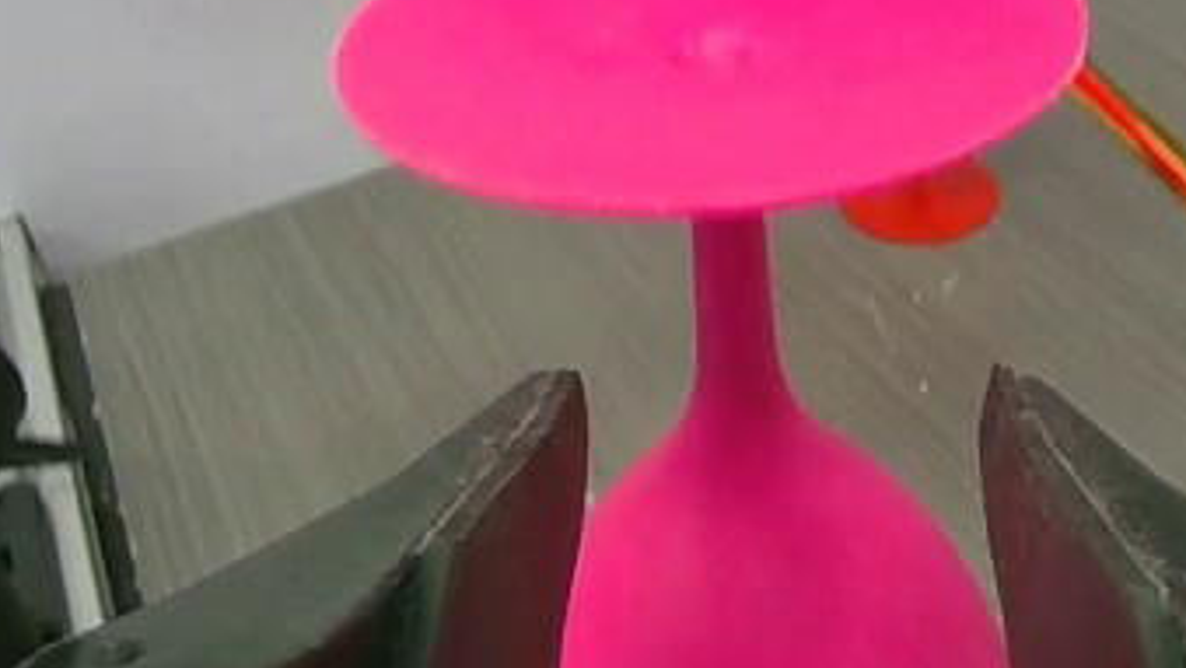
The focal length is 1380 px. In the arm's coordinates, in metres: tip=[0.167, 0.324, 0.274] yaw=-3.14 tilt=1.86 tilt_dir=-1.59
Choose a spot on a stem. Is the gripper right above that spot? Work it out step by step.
Stem: at (736, 344)
Where the gripper would land: (780, 404)
Gap right in the image ≈ -0.005 m
Gap up in the image ≈ 0.010 m
Image right, in the arm's axes = (cos(yaw), sin(yaw)) = (cos(-3.14), sin(-3.14)) = (-1.000, -0.002)
Image up, in the arm's axes = (-sin(yaw), cos(yaw)) = (0.002, -1.000)
Move = gap right · image right + gap up · image up = -0.005 · (-1.000, -0.002) + 0.010 · (0.002, -1.000) = (0.005, -0.010) m
Target = tip + move = (0.167, 0.324) + (0.005, -0.010) = (0.172, 0.314) m
Distance to move = √(0.005² + (-0.010)²) = 0.011 m
Lined up (within 0.02 m)? 0.011 < 0.02, so yes
